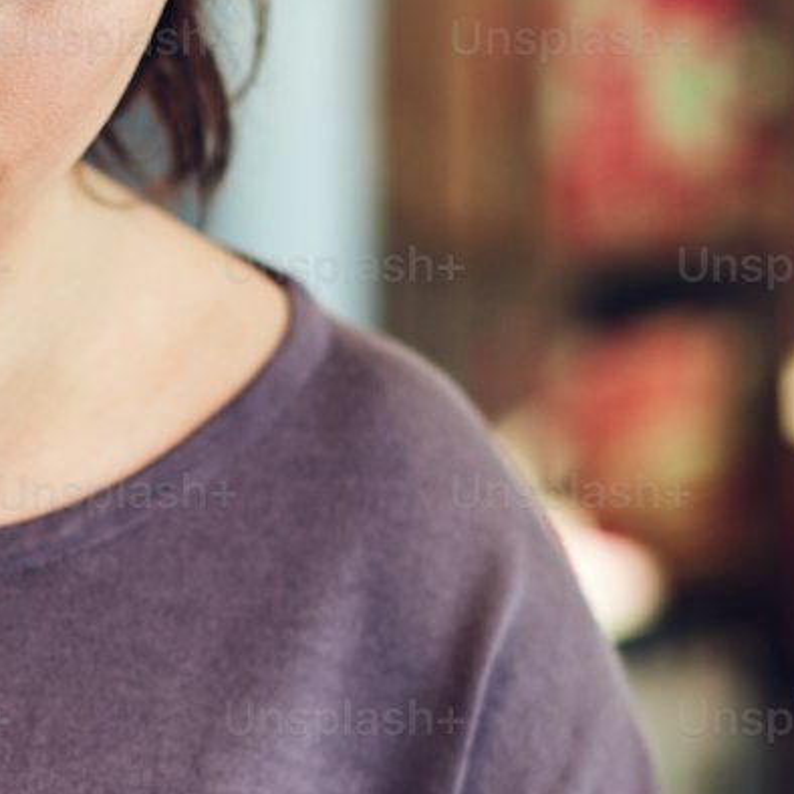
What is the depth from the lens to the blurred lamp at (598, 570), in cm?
438.3
